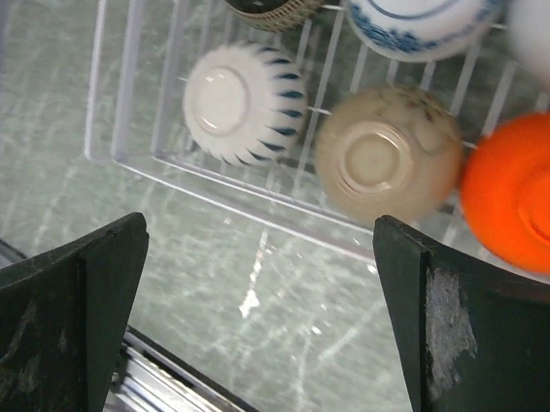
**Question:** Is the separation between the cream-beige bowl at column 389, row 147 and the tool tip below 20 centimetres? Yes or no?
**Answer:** Yes.

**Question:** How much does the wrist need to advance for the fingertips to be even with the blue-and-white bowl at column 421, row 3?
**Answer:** 0.154 metres.

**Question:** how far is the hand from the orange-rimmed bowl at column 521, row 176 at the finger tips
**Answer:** 0.172 metres.

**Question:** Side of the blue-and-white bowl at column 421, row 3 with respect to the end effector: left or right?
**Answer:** Right.

